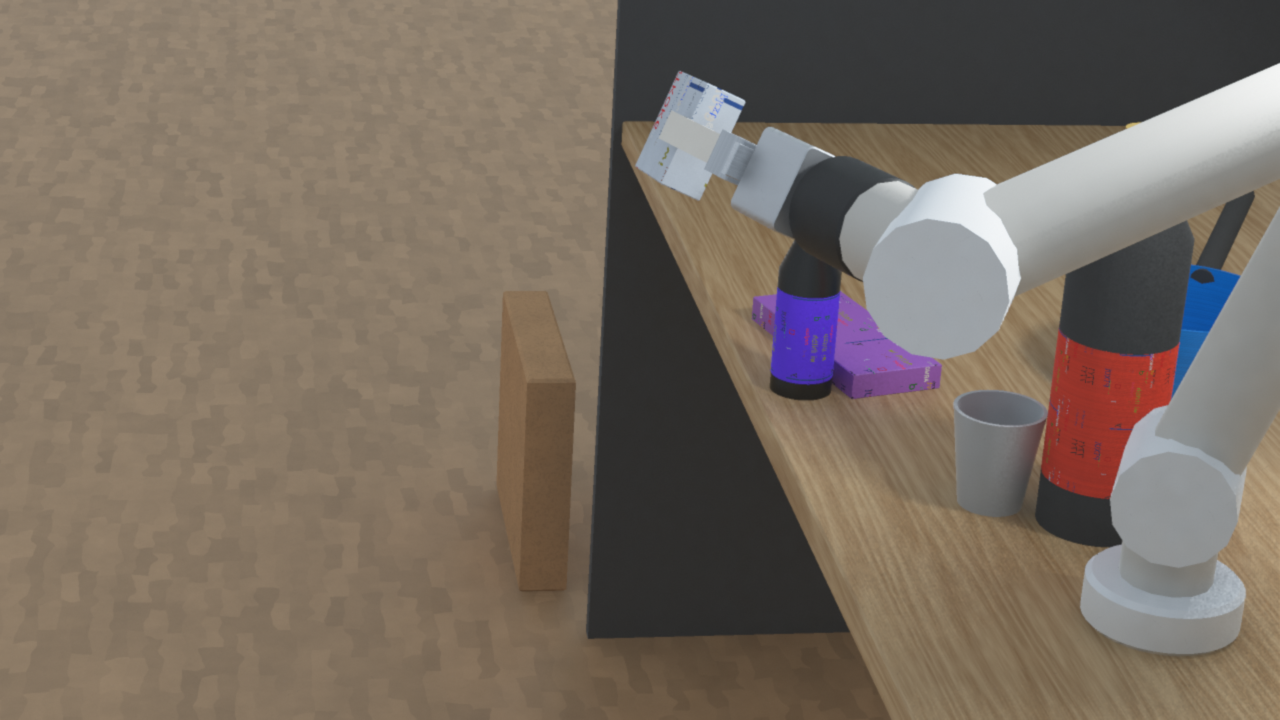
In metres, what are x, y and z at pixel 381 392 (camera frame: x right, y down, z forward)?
(-0.399, 0.050, 3.688)

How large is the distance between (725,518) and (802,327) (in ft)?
3.286

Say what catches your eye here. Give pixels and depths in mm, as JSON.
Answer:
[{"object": "bottle", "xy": [804, 326], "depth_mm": 1985}]

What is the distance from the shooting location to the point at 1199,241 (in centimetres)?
245.6

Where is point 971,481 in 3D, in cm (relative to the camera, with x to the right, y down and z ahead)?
(25.1, 9.2, 181.3)

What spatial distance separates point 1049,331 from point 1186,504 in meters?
0.612

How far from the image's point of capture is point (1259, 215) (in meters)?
2.547

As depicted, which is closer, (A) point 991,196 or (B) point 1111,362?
(A) point 991,196

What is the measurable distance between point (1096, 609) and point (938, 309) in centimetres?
38.0

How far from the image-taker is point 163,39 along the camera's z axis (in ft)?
18.169

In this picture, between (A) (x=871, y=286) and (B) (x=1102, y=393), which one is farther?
(B) (x=1102, y=393)

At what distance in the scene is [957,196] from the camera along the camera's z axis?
4.541 ft

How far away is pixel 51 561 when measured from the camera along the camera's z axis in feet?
10.216

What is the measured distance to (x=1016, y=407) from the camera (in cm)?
184.1

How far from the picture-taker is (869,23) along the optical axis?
9.006 ft

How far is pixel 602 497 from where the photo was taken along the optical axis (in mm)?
2926

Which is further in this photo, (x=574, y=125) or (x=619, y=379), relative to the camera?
(x=574, y=125)

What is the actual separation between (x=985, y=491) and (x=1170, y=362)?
0.173 meters
